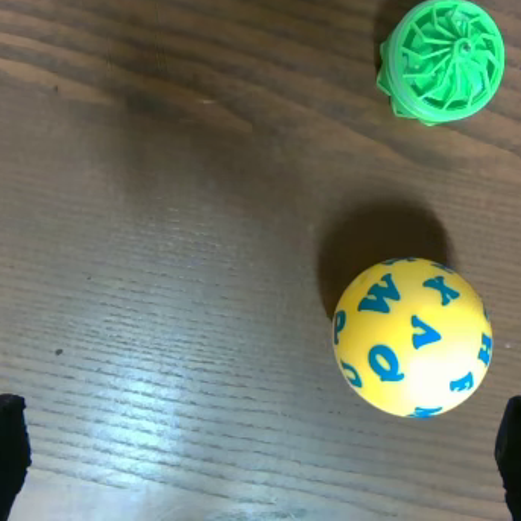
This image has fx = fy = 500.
Does the yellow ball measure less than 1 inch from side to side? (Y/N) Answer: N.
In the real world, how wide is the green toy? Answer: Around 2.1 inches.
The yellow ball located at (412, 330) is how far from the green toy located at (442, 50)? Answer: Around 4.6 inches.
